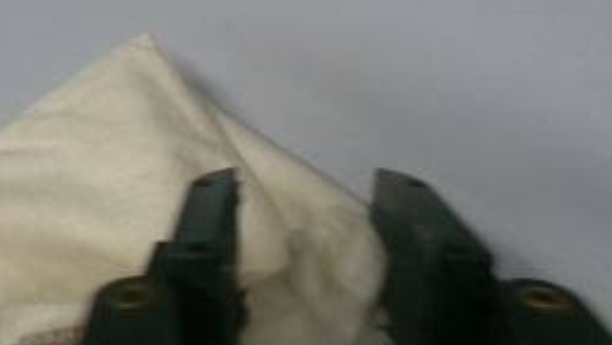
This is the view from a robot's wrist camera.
distance from camera to the spot at (478, 137):
149 millimetres.
direct distance the spot at (202, 154)–the spot at (606, 164):
104 millimetres.
distance from camera to the spot at (90, 147):
132 millimetres.
additional distance the spot at (75, 152) beyond the spot at (174, 264):
59 millimetres.
straight-line distance the spot at (90, 147) to the spot at (502, 152):
110 millimetres.
spatial distance the spot at (75, 152) to the spot at (478, 137):
109 millimetres.
the spot at (606, 164) depth estimate:
142 millimetres.
depth to the spot at (202, 154):
135 millimetres.
